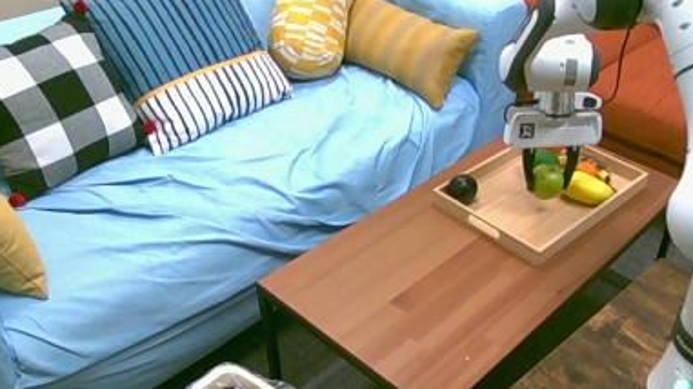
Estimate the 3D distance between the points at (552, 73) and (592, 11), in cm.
20.4
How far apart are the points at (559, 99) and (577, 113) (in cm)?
6.0
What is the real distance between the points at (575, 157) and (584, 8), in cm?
44.3
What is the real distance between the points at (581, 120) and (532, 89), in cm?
19.1
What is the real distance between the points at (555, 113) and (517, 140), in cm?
9.0
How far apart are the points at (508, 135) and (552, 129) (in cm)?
8.8
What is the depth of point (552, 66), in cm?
127.3
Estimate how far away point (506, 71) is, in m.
1.297
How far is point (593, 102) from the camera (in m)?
1.416
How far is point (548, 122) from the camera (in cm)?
143.1
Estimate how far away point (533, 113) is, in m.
1.416
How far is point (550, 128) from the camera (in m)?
1.433
